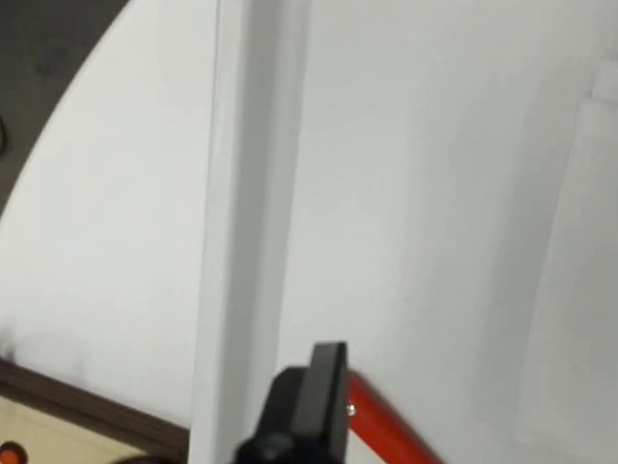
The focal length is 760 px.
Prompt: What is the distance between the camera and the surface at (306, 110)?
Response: about 31.2 centimeters

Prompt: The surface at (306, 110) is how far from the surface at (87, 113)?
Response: about 10.2 centimeters

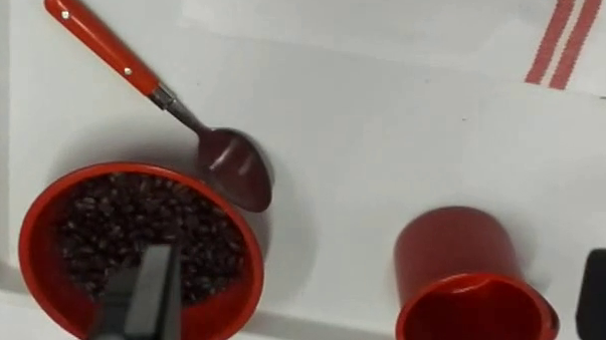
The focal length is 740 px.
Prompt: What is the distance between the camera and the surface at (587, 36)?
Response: about 44.7 centimeters

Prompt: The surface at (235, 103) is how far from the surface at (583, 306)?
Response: about 33.9 centimeters

